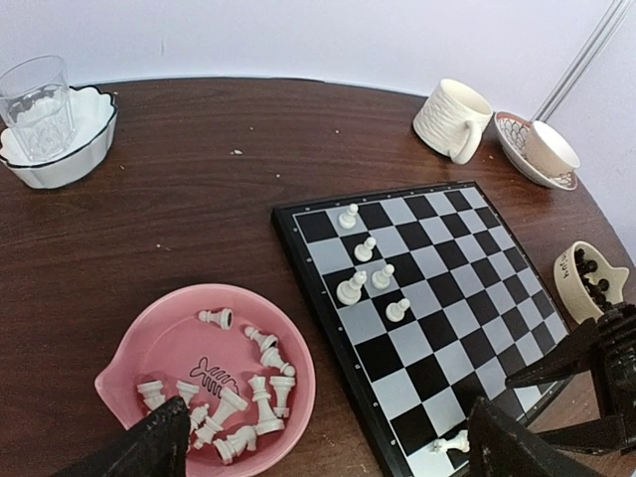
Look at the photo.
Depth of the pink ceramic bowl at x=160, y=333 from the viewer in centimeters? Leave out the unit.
21.3
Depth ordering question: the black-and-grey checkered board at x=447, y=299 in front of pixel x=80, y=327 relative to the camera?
no
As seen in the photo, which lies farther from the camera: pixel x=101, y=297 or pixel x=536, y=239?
pixel x=536, y=239
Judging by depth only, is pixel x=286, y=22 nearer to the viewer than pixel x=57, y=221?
no
